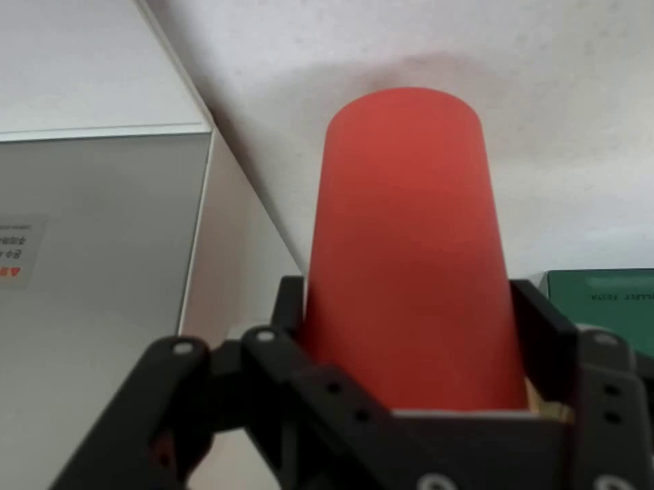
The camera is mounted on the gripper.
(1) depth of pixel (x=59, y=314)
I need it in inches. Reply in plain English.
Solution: 7.9 inches.
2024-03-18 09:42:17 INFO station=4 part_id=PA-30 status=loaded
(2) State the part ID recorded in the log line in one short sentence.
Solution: The part ID is PA-30.
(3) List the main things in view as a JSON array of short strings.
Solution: ["red cup", "black gripper", "white and grey boxy object", "green box", "pale surface"]
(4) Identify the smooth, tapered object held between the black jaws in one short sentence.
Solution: It looks like a red cup held upside down.
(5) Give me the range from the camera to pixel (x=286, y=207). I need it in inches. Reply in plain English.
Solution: That's 13.3 inches.
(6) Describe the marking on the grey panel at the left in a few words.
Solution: A small label with dark and red print
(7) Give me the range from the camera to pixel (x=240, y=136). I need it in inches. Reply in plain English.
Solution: Somewhere near 10.3 inches.
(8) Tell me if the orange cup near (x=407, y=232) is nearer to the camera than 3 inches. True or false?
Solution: False
